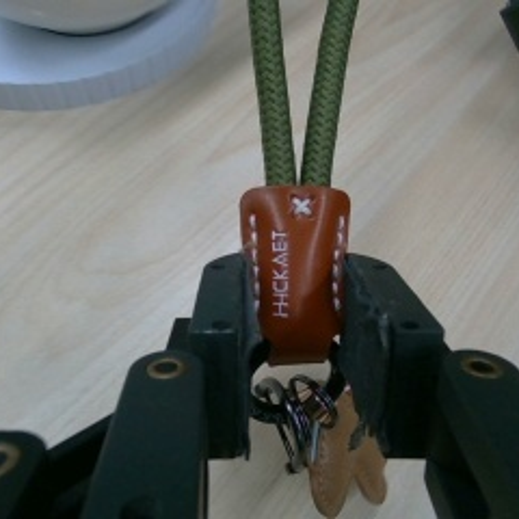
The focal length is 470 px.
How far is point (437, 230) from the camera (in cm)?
19.7
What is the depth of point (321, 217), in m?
0.09
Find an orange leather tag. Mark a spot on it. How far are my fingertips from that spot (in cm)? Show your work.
Where the fingertips would meet: pixel (297, 290), depth ≈ 11.4 cm
Orange leather tag: pixel (293, 215), depth ≈ 8.7 cm
Ahead = object depth − fingertip depth = 8.7 − 11.4 = -2.7 cm
Right of the fingertips ≈ -0.3 cm
Down from the fingertips ≈ -1.6 cm
Total distance = √(ahead² + right² + down²) = √((-2.7)² + (-0.3)² + (-1.6)²) = 3.2 cm
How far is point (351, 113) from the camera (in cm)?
22.0
